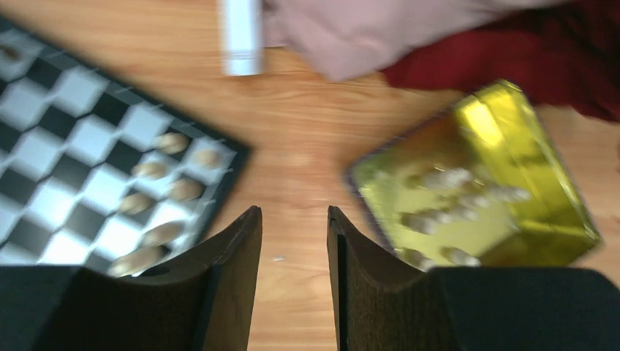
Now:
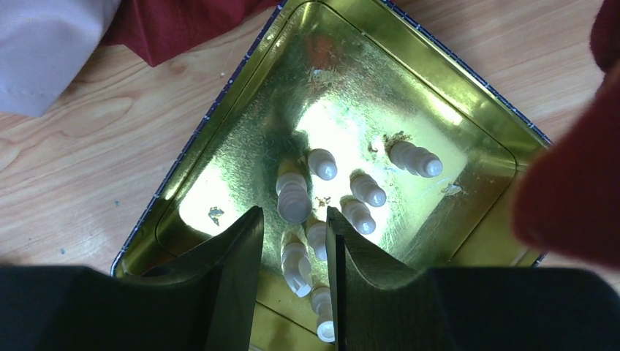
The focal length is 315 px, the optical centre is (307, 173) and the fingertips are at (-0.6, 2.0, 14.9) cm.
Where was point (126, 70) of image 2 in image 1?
[372, 83]
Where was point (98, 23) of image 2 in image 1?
[390, 57]
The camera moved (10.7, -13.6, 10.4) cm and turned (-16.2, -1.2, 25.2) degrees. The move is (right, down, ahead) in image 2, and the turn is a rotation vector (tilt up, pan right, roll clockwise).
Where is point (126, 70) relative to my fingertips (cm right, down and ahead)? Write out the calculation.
In image 1: (372, 83)
Lens distortion: small
Corrected for the turn = (372, 83) rotated by (16.2, 1.2, -25.2) degrees = (316, -48)
Parallax in x = 316 - 126 = 190 px
Pixels from centre = 316 - 307 = 9 px
Depth = (focal length * move right - pixels from centre * move ahead) / parallax = (315 * 10.7 - 9 * 10.4) / 190 = (3370.5 - 93.6) / 190 = 3276.9 / 190 = 17.2 cm
Right of the camera = (x - centre x) * depth / focal length = (126 - 307) * 17.2 / 315 = -9.9 cm
Down from the camera = (y - centre y) * depth / focal length = (70 - 173) * 17.2 / 315 = -5.6 cm
Offset = (right, down, depth) - fingertips = (-9.9, -5.6, 17.2) - (-0.6, 2.0, 14.9) = (-9.3, -7.6, 2.3) cm
Between the fingers? no
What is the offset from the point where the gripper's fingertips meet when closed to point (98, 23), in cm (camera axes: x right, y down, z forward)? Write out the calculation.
In image 1: (390, 57)
Lens distortion: small
Corrected for the turn = (390, 57) rotated by (16.2, 1.2, -25.2) degrees = (323, -90)
Parallax in x = 323 - 98 = 225 px
Pixels from centre = 323 - 307 = 16 px
Depth = (focal length * move right - pixels from centre * move ahead) / parallax = (315 * 10.7 - 16 * 10.4) / 225 = (3370.5 - 166.4) / 225 = 3204.1 / 225 = 14.2 cm
Right of the camera: about -9.5 cm
Down from the camera: about -6.9 cm
Offset = (right, down, depth) - fingertips = (-9.5, -6.9, 14.2) - (-0.6, 2.0, 14.9) = (-8.9, -8.9, -0.7) cm
Between the fingers? no
